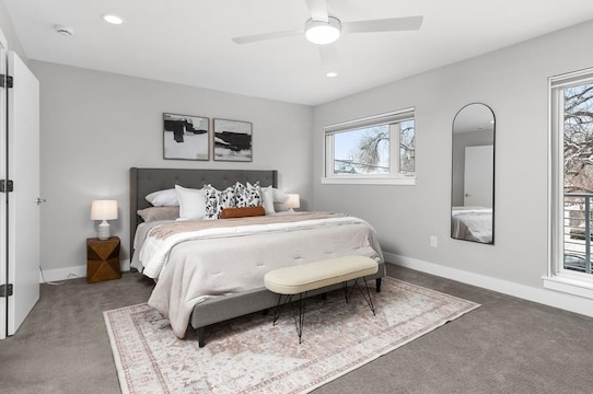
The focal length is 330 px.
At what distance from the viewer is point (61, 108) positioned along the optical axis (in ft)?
11.8

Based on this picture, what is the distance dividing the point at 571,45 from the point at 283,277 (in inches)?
120

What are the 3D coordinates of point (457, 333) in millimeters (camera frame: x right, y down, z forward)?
(1158, 975, 2407)

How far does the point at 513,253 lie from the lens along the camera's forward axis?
319 cm

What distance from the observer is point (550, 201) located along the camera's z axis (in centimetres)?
292

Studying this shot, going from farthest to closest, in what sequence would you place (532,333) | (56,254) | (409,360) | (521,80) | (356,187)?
1. (356,187)
2. (56,254)
3. (521,80)
4. (532,333)
5. (409,360)

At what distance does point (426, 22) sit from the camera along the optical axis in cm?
266

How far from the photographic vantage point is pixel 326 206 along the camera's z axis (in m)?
5.42

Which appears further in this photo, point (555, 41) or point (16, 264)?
point (555, 41)

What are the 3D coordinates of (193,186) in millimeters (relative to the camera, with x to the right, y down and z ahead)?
(-1386, -145, 4394)

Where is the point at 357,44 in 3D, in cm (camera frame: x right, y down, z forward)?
(57, -145, 308)

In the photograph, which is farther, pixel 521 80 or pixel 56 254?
pixel 56 254

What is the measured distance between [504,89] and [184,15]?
3001mm

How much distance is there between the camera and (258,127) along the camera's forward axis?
5.05 m

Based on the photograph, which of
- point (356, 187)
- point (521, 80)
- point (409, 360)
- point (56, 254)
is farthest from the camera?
point (356, 187)

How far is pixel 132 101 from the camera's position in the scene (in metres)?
4.01

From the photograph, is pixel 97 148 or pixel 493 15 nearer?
pixel 493 15

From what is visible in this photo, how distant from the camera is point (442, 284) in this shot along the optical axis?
11.6 ft

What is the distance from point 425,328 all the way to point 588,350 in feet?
3.22

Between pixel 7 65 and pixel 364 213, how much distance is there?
408 centimetres

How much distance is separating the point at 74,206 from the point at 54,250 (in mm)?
514

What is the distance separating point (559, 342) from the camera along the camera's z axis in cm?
229

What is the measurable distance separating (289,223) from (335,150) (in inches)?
106
